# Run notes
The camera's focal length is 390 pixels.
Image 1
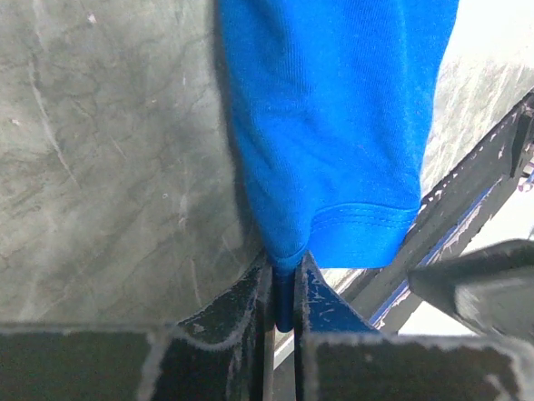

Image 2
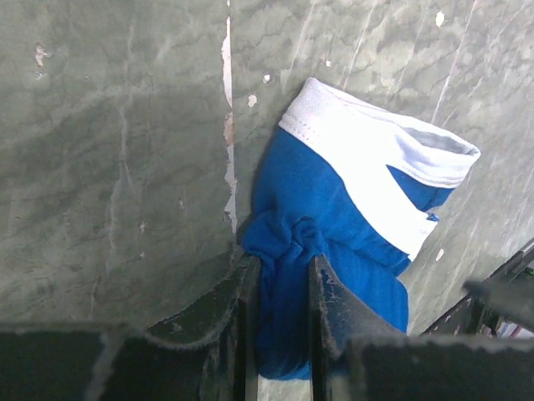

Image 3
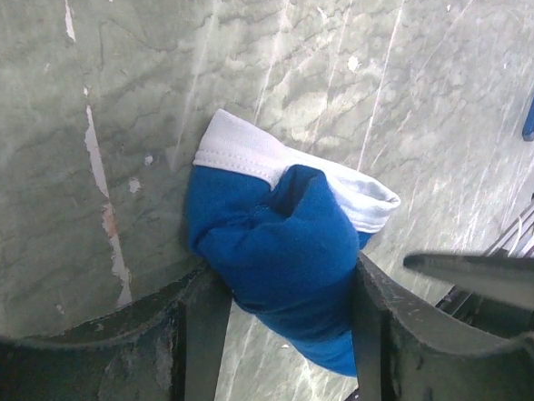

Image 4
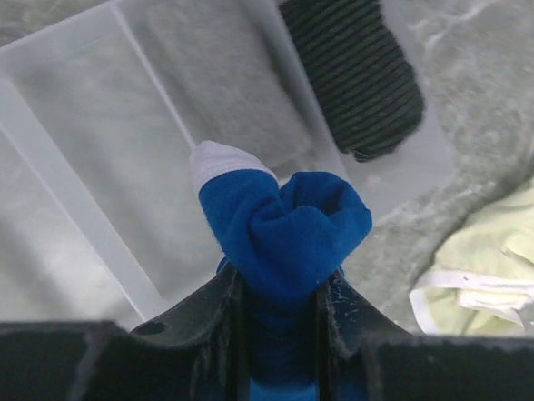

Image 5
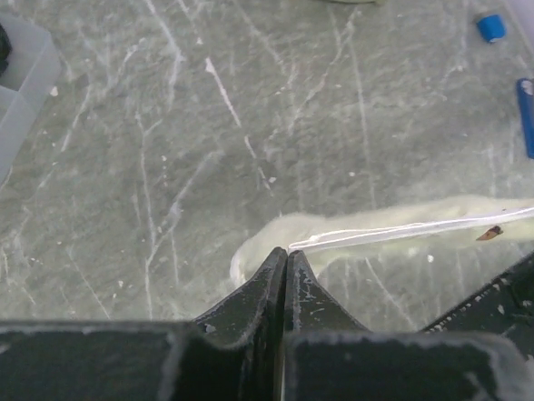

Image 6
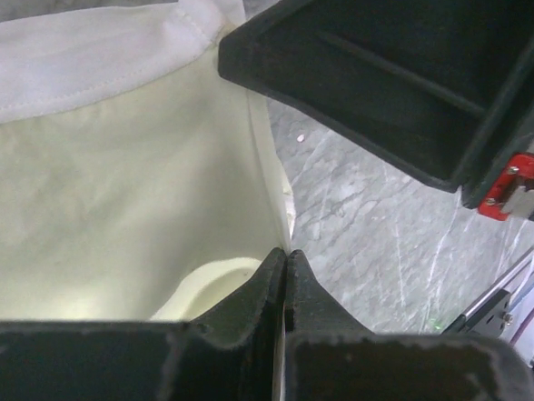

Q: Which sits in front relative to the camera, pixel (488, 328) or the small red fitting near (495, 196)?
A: small red fitting near (495, 196)
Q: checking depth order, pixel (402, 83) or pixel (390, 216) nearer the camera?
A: pixel (402, 83)
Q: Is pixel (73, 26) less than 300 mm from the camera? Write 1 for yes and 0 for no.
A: 1
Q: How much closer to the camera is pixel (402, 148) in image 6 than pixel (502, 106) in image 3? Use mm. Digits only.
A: 237
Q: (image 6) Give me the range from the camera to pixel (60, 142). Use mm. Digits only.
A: 133
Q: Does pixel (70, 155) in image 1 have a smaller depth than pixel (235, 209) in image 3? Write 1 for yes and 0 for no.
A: 1
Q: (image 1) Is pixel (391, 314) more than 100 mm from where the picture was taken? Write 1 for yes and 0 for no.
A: 1
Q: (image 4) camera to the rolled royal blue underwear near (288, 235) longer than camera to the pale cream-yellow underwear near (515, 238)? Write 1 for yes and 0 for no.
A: 0
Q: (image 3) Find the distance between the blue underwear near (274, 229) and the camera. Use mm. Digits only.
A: 110
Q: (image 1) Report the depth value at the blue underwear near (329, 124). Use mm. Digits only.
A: 119
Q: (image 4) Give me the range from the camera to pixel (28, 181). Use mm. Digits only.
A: 251
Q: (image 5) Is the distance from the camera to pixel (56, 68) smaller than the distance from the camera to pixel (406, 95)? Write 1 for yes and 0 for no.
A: 1
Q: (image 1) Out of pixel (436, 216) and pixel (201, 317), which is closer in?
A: pixel (201, 317)
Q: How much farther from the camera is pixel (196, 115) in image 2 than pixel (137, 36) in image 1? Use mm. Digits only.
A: 30
